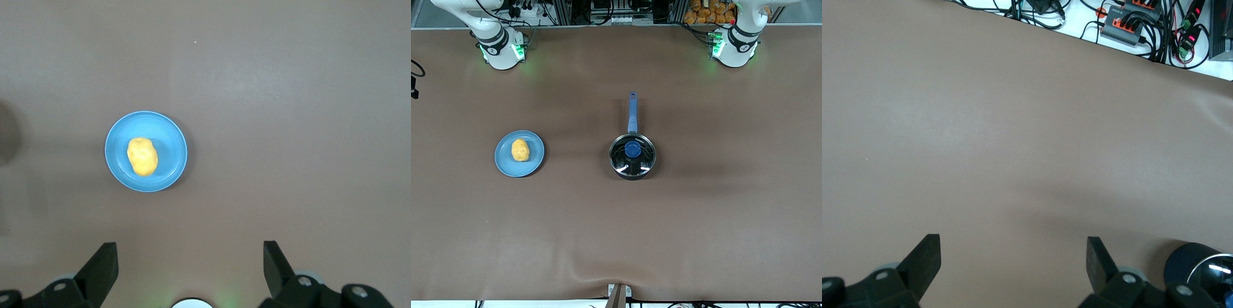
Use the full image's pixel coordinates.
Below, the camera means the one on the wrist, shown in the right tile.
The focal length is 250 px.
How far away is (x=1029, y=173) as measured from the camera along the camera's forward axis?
2.009ft

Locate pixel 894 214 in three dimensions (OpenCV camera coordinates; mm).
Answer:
(-324, 137, 591)

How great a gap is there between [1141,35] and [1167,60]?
95 millimetres

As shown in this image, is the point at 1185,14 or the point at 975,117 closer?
the point at 975,117

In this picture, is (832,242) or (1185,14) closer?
(832,242)

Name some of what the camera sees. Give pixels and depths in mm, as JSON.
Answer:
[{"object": "pot", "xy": [1198, 263], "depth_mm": 541}]

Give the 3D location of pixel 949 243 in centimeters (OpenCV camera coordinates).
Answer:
(-19.3, 21.0, 59.8)

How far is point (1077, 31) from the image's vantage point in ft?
2.057

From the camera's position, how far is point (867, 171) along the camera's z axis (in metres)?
0.588

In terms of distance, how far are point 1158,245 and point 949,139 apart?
591mm

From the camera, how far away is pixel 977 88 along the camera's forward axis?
607 mm

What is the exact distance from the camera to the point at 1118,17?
613mm

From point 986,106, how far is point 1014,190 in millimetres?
217

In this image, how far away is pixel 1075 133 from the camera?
2.037 feet

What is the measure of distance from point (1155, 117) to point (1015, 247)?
0.484 m

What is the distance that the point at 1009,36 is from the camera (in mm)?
614

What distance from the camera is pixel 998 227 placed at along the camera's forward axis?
60.6 centimetres

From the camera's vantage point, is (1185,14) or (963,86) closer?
(963,86)
